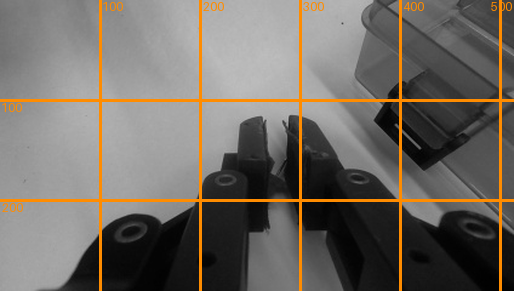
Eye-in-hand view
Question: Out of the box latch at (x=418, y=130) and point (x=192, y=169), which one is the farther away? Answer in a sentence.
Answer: Of the box latch at (x=418, y=130) and point (x=192, y=169), the more distant from the viewpoint is point (x=192, y=169).

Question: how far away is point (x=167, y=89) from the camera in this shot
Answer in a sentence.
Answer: Looking through the camera, point (x=167, y=89) is about 5.2 in away.

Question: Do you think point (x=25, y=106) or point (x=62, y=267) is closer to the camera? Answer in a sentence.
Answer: Between point (x=25, y=106) and point (x=62, y=267), the lens is nearest to point (x=62, y=267).

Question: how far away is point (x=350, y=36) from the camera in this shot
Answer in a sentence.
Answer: From where the picture was taken, point (x=350, y=36) is about 5.2 in away.

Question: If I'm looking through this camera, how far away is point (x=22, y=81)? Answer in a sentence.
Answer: Point (x=22, y=81) has a depth from the camera of 5.8 in.

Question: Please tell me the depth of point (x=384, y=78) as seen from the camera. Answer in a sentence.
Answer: Point (x=384, y=78) lies at roughly 3.9 in from the camera.

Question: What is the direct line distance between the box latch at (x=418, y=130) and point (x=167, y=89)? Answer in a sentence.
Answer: As the crow flies, the box latch at (x=418, y=130) to point (x=167, y=89) is 4.4 in.

